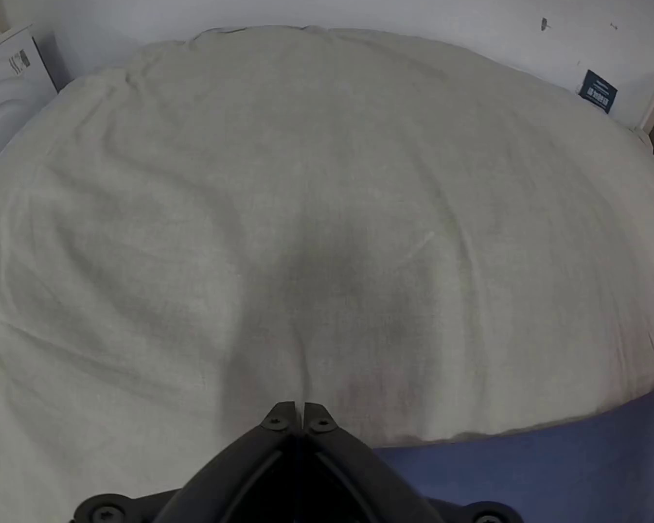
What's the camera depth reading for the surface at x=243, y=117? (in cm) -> 24.6 centimeters.
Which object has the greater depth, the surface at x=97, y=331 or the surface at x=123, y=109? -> The surface at x=123, y=109 lies farther out.
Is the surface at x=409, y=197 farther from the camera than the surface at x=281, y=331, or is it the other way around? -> The surface at x=409, y=197, by depth.
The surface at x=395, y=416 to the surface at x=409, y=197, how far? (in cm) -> Around 14.3 centimeters, point to point.
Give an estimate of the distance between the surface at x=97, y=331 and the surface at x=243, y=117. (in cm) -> approx 22.9 centimeters
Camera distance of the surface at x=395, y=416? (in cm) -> About 11.6 centimeters.
